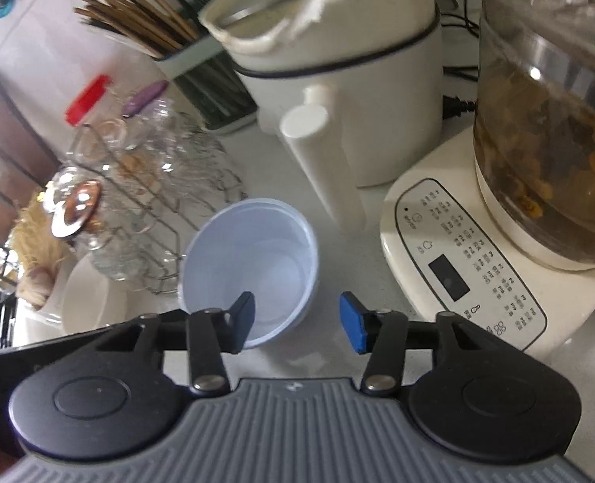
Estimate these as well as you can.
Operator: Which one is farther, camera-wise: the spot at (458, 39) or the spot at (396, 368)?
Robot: The spot at (458, 39).
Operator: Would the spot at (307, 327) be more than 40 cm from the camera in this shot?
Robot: no
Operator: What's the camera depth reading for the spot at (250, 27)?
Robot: The spot at (250, 27) sits about 13.3 cm away.
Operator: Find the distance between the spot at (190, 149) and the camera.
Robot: It's roughly 22.8 cm from the lens.
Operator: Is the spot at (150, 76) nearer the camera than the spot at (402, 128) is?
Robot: no
